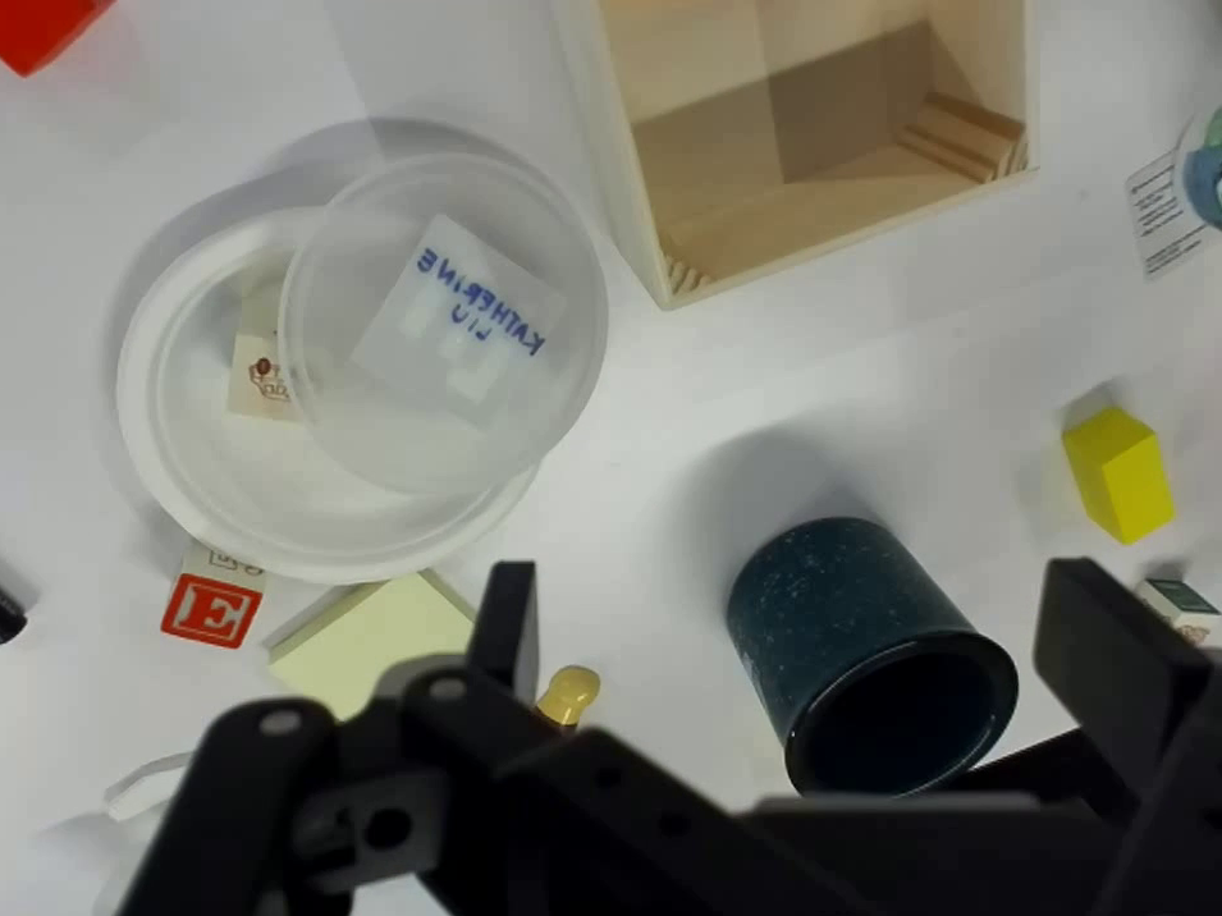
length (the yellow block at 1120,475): 2.7 inches
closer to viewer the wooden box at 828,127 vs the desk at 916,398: the wooden box
